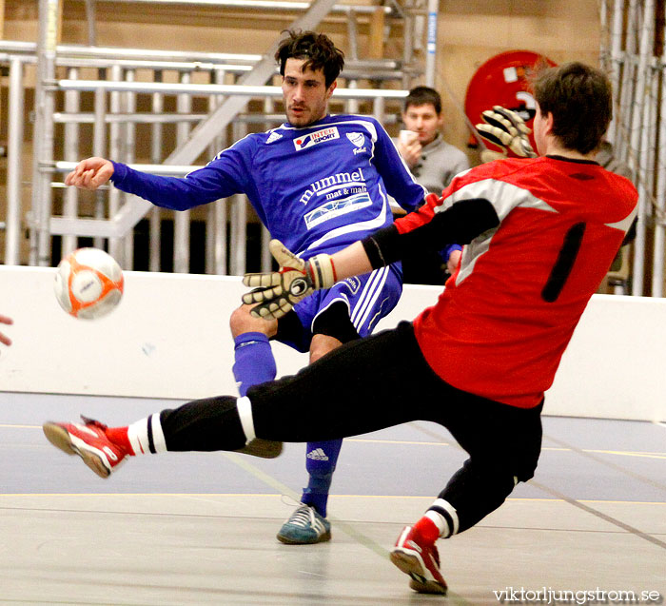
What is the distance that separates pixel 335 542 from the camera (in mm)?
7883

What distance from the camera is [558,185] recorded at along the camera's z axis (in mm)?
5996

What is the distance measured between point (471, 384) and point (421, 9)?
11865mm

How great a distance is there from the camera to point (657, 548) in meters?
8.01

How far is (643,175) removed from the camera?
16437 millimetres

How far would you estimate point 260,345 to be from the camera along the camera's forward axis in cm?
789

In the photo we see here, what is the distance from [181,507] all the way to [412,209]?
172cm

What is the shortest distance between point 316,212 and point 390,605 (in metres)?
2.28

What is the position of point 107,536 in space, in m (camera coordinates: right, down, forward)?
(-0.83, 0.85, 7.55)

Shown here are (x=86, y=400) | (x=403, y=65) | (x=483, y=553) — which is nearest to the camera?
(x=483, y=553)

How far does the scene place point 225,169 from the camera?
27.9ft

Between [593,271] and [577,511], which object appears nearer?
[593,271]

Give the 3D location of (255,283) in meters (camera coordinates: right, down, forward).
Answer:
(-0.23, -0.06, 6.06)

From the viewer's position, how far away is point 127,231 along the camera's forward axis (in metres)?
14.7

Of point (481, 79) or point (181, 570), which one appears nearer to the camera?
point (181, 570)

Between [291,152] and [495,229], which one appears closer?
[495,229]

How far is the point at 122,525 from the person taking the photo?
7879mm

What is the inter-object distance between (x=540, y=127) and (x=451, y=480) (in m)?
1.30

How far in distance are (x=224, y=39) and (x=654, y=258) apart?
4.41 metres

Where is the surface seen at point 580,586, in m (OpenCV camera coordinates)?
(0.82, 0.94, 6.84)

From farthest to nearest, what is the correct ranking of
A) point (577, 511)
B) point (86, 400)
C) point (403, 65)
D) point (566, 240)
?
point (403, 65), point (86, 400), point (577, 511), point (566, 240)

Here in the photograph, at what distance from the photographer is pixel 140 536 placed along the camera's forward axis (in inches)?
299

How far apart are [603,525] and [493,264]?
9.66ft
